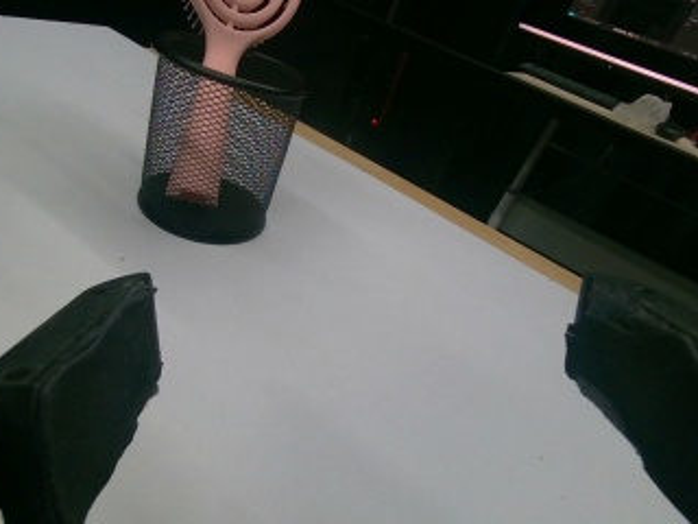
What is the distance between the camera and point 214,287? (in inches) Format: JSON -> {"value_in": 9.8}
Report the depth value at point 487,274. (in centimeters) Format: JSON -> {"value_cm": 38.5}
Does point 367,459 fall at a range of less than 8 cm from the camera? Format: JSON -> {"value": false}
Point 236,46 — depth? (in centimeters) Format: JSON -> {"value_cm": 28.7}
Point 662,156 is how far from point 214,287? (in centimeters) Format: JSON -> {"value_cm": 105.1}
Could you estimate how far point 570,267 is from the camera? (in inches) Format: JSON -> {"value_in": 66.7}
